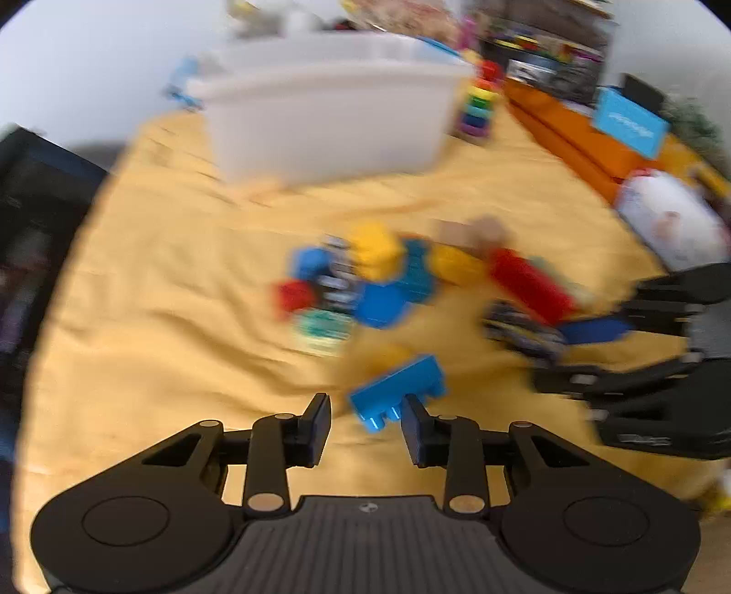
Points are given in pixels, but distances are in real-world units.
range the spot at (331, 101) to the spot at (469, 130) - 0.260 meters
the spot at (174, 418) → the spot at (334, 197) length - 0.233 meters
viewer distance to the spot at (469, 130) - 0.409 meters
which nearer the spot at (618, 305) or the spot at (334, 197) - The spot at (618, 305)
the spot at (241, 204) depth value - 0.287 meters
measured distance the spot at (618, 305) to the spot at (564, 177) - 0.286 meters
